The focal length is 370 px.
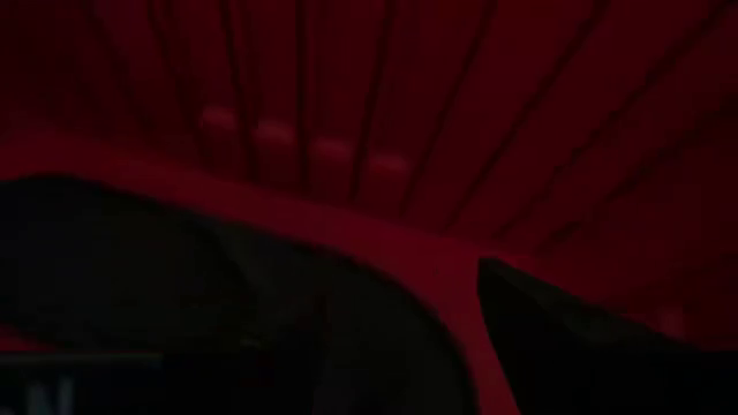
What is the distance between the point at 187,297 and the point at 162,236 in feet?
0.128

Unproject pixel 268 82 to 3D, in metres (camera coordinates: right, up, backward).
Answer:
(-0.048, 0.060, -0.172)

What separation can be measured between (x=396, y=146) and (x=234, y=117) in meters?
0.088

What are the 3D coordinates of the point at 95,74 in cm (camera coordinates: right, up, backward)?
(-15.0, 7.4, -20.0)

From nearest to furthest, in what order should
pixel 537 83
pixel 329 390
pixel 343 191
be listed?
1. pixel 537 83
2. pixel 329 390
3. pixel 343 191

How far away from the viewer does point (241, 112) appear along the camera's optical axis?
0.194 metres

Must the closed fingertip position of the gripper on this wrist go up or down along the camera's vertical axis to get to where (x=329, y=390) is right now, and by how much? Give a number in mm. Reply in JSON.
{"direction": "down", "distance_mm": 66}

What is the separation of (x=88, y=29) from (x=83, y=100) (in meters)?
0.065

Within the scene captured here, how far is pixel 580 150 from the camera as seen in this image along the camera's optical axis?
0.157 meters

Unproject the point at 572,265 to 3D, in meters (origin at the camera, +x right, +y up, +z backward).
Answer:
(0.117, -0.032, -0.216)

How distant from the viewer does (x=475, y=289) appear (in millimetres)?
221

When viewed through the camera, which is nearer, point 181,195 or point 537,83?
point 537,83

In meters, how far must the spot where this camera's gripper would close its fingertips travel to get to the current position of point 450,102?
0.081

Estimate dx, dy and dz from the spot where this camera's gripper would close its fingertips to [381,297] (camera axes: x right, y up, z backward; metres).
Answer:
(-0.005, -0.028, -0.094)

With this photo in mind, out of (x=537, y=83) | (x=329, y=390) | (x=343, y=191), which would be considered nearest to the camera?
(x=537, y=83)

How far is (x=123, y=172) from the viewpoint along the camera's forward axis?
0.237 metres

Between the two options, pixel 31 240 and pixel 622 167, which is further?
pixel 31 240

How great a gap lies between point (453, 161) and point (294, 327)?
0.132 meters

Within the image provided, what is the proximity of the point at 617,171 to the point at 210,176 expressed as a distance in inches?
8.97

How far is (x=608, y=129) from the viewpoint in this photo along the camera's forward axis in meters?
0.146

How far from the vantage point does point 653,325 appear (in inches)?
6.99

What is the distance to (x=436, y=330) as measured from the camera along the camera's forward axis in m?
0.200

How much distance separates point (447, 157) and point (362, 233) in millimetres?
78

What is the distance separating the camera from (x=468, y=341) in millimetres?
206

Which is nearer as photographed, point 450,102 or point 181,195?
point 450,102

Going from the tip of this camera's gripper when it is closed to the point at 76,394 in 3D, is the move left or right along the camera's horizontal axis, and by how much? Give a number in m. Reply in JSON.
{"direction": "left", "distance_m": 0.038}

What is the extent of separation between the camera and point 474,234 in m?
0.228
